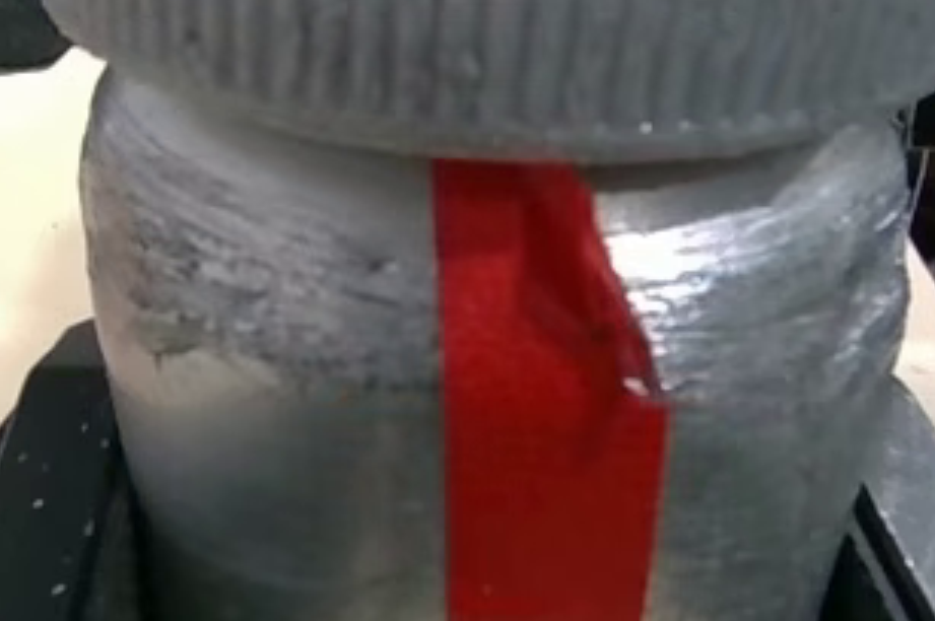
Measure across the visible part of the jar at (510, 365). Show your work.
Real size ≈ 4.1 cm
Opposite edges: (111, 365), (890, 365)
Size in the image = 890 − 111 = 779 px
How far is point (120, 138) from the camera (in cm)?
6.1
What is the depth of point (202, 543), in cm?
6.4
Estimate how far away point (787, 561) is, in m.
0.06
